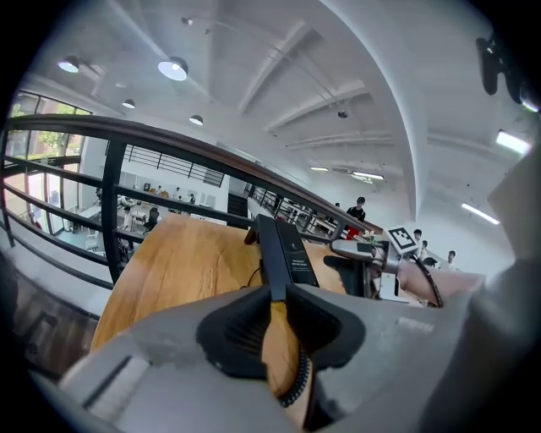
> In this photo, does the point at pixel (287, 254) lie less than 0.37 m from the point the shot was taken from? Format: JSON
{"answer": true}
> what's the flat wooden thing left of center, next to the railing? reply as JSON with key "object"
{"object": "wooden tabletop"}
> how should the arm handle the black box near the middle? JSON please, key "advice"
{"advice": "Grip it lightly by its sides so it doesn't get crushed, and keep it clear of the railing."}
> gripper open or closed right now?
It looks mostly closed, with the jaws close around the black box.
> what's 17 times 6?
It's 102.
